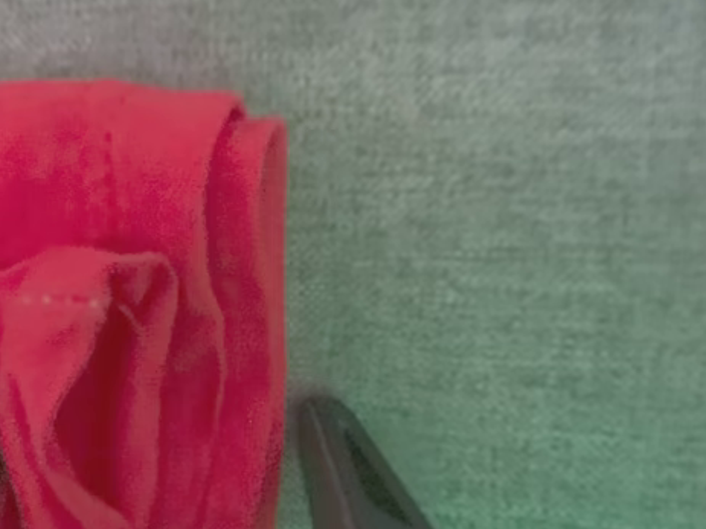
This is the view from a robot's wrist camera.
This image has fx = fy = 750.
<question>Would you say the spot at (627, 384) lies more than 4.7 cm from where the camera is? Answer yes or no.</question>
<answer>Yes.</answer>
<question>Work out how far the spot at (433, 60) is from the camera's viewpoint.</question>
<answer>9.3 cm.</answer>
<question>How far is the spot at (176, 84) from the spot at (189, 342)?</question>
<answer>3.2 cm.</answer>
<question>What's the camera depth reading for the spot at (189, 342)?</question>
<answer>8.8 cm.</answer>
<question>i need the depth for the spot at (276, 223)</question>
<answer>8.9 cm.</answer>
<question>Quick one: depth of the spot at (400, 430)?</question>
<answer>9.5 cm.</answer>
